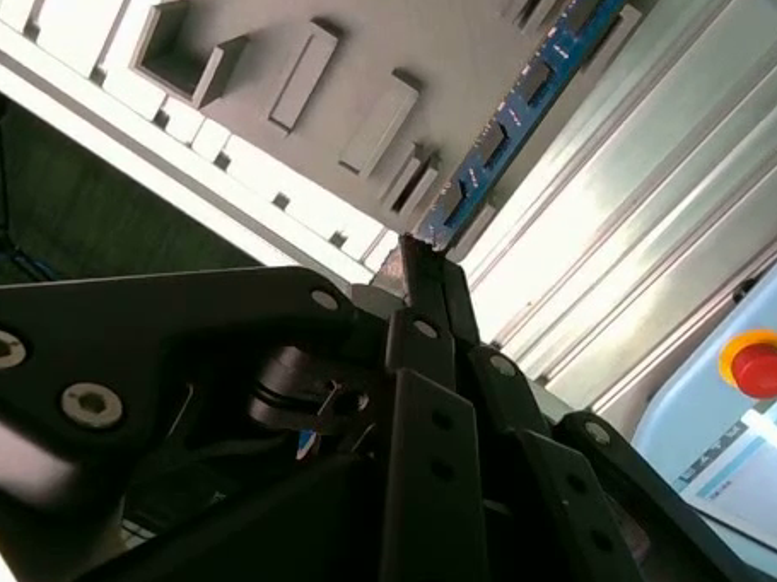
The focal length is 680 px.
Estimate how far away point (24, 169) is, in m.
1.25
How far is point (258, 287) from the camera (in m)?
0.11
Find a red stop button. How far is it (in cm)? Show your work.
Pixel: (762, 369)
Edge pixels: (754, 345), (771, 396)
Size in pixels = √((771 - 754)² + (396 - 345)²) = 54 px
Actual size ≈ 2.8 cm
Depth = focal length · actual size / size in pixels = 680 · 2.8 / 54 = 35.3 cm
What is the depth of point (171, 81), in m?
0.32
